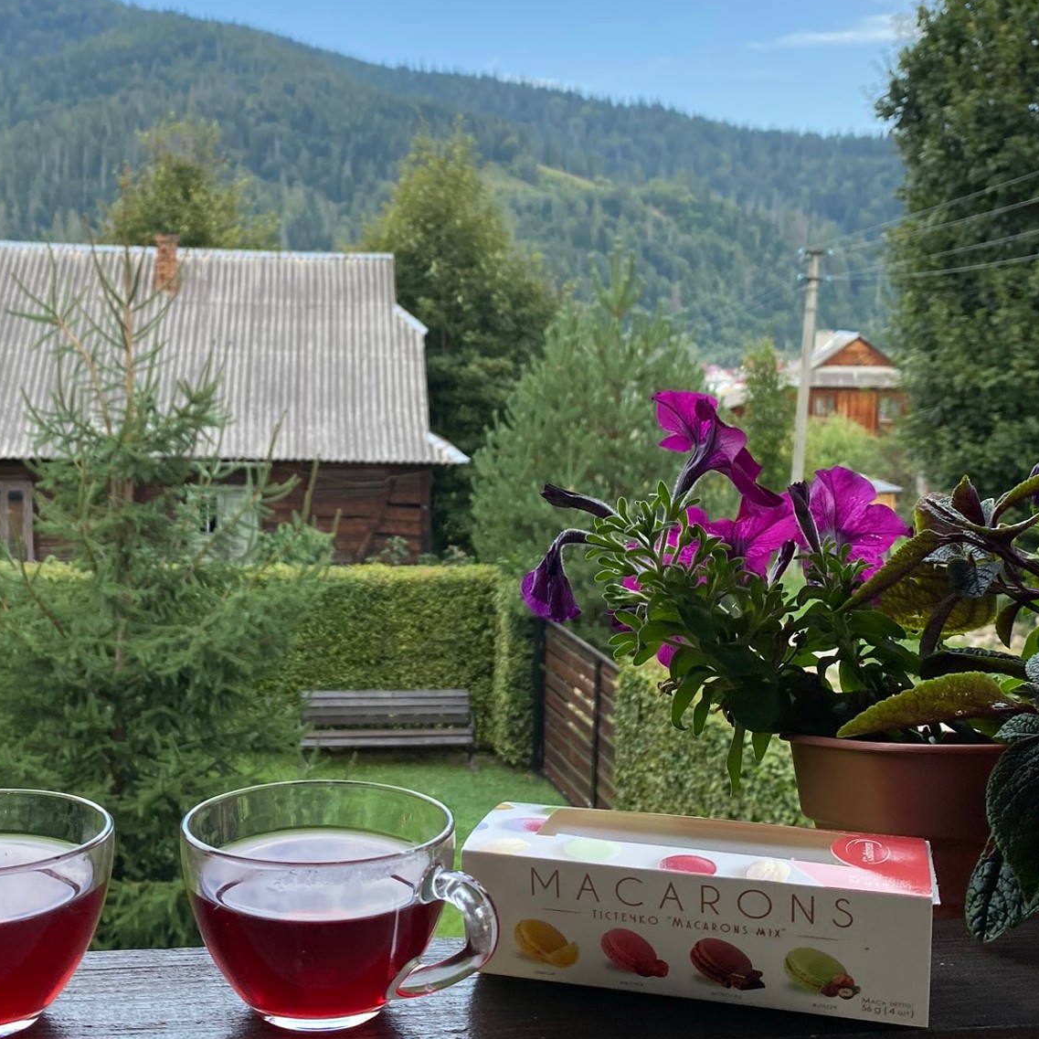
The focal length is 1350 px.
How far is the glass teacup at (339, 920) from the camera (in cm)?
54.2
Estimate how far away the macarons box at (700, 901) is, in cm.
56.0
